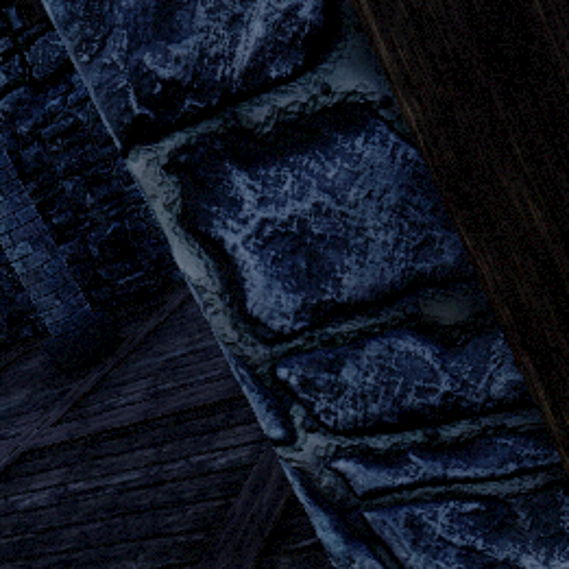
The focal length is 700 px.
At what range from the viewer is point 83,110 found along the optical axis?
8.73 metres

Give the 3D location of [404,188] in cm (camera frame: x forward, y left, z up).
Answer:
(137, -24, 20)

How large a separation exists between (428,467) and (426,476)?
0.02 metres

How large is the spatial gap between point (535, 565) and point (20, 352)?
360 inches

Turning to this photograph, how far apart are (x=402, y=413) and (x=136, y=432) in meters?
3.82

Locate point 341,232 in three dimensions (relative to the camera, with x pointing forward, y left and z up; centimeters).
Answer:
(146, -12, 12)

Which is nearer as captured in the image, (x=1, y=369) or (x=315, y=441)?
(x=315, y=441)

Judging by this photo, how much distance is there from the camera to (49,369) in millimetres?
8133

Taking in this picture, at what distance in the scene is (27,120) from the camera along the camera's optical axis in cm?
936

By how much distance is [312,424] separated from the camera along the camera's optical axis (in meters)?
1.69

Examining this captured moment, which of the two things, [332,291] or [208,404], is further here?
[208,404]

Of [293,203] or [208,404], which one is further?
[208,404]

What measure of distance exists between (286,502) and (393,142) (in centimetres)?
239

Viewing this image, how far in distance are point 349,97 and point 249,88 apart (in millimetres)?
211

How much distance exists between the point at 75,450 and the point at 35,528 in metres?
0.94

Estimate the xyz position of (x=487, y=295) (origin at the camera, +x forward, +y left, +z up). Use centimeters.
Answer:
(140, -40, -1)

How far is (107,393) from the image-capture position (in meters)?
6.23

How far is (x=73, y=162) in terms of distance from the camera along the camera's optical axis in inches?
355

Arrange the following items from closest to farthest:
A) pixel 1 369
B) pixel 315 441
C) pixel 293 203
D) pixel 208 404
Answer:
1. pixel 293 203
2. pixel 315 441
3. pixel 208 404
4. pixel 1 369

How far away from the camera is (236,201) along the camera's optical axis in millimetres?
1510

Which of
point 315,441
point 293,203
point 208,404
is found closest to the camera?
point 293,203

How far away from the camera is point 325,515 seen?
1.82m

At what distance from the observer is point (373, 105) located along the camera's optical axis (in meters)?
1.32
